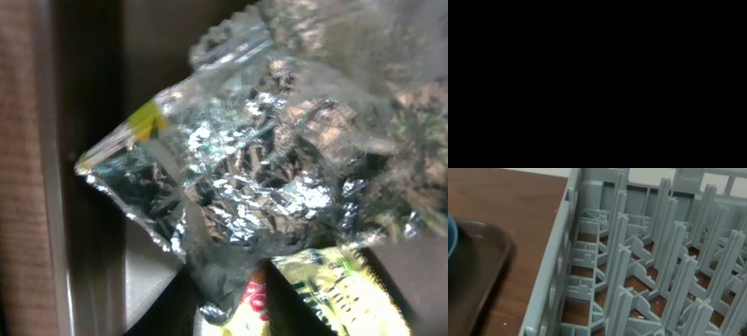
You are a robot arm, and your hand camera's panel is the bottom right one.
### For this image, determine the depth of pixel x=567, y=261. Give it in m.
0.323 meters

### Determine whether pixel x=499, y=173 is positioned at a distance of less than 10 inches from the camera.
no

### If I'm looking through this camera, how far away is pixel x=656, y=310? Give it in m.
0.351 meters

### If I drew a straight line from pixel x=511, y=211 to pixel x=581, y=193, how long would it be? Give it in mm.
110 millimeters

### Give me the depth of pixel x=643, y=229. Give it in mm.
466 millimeters

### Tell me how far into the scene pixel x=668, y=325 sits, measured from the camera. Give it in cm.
32.1 centimeters

